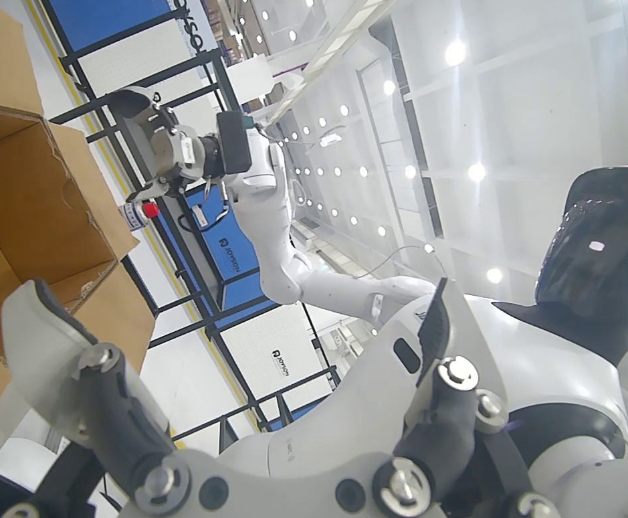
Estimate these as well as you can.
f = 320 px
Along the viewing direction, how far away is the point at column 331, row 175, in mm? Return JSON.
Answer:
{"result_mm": 7375}
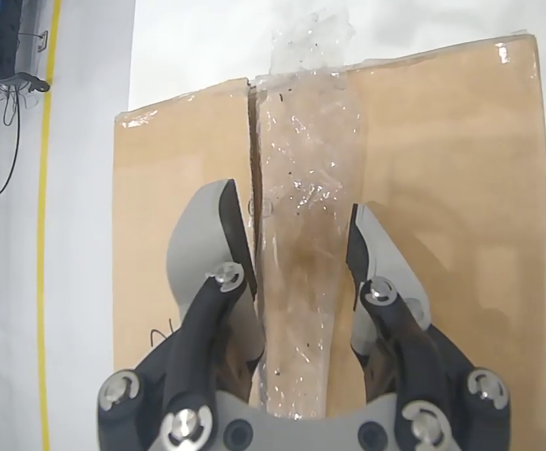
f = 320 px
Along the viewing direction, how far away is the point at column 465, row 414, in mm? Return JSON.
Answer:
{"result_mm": 64}
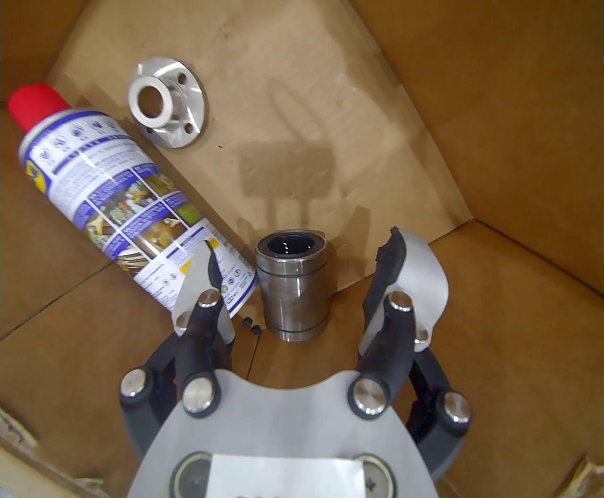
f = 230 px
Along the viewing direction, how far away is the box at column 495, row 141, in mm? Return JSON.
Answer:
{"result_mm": 90}
